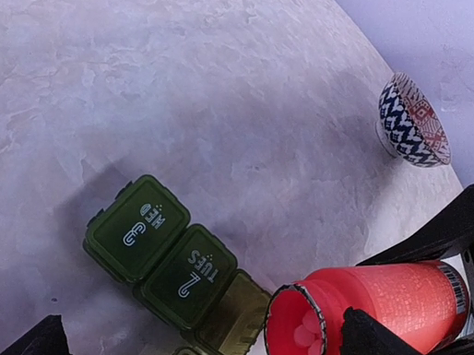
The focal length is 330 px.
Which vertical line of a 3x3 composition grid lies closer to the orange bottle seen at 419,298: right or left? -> Right
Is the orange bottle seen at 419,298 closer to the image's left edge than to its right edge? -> No
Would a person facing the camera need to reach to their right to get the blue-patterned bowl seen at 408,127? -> No
